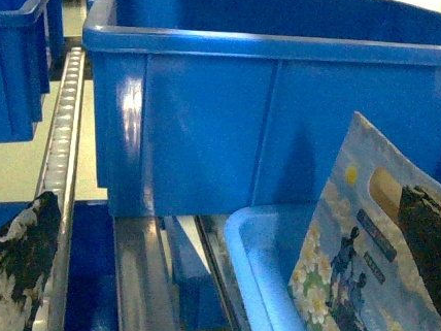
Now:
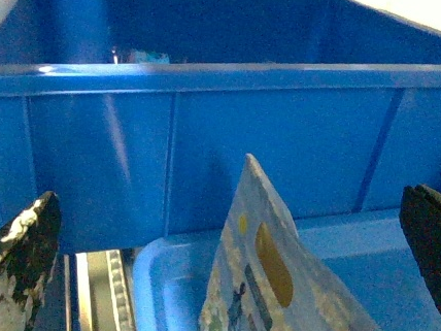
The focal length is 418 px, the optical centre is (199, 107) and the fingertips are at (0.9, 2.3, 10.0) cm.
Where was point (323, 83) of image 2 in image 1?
[413, 60]
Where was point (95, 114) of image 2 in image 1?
[206, 76]
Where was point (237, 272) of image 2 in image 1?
[346, 220]
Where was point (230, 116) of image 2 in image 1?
[324, 86]
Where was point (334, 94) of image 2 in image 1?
[422, 72]
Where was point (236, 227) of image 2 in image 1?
[342, 180]
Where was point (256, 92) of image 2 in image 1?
[350, 65]
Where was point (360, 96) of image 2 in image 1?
out of view
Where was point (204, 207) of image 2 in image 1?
[290, 179]
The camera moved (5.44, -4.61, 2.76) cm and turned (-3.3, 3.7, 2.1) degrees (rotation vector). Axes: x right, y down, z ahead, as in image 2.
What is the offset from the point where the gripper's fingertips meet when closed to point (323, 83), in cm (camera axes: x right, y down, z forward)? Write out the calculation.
In image 1: (413, 60)
Lens distortion: small
Without the rotation = (413, 60) rotated by (3.3, -3.7, -2.1) degrees = (379, 30)
Parallax in x = 379 − 323 = 56 px
Pixels from centre = 379 − 199 = 180 px
Depth = (focal length × move right − pixels from centre × move ahead) ÷ parallax = (418 × 5.44 − 180 × 2.76) ÷ 56 = (2273.92 − 496.8) ÷ 56 = 1777.12 ÷ 56 = 31.7 cm
Right of the camera = (x − centre x) × depth ÷ focal length = (323 − 199) × 31.7 ÷ 418 = 9.4 cm
Down from the camera = (y − centre y) × depth ÷ focal length = (83 − 107) × 31.7 ÷ 418 = -1.8 cm
Offset = (right, down, depth) − fingertips = (9.4, -1.8, 31.7) − (0.9, 2.3, 10.0) = (8.5, -4.1, 21.7) cm
Would closing now pinch that exact spot? no
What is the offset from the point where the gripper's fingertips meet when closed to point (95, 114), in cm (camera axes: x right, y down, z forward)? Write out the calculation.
In image 1: (206, 76)
Lens distortion: small
Without the rotation = (206, 76) rotated by (3.3, -3.7, -2.1) degrees = (177, 52)
Parallax in x = 177 − 95 = 82 px
Pixels from centre = 177 − 199 = -22 px
Depth = (focal length × move right − pixels from centre × move ahead) ÷ parallax = (418 × 5.44 − (-22) × 2.76) ÷ 82 = (2273.92 − (-60.72)) ÷ 82 = 2334.64 ÷ 82 = 28.5 cm
Right of the camera = (x − centre x) × depth ÷ focal length = (95 − 199) × 28.5 ÷ 418 = -7.1 cm
Down from the camera = (y − centre y) × depth ÷ focal length = (114 − 107) × 28.5 ÷ 418 = 0.5 cm
Offset = (right, down, depth) − fingertips = (-7.1, 0.5, 28.5) − (0.9, 2.3, 10.0) = (-8.0, -1.8, 18.5) cm
Would closing now pinch that exact spot? no
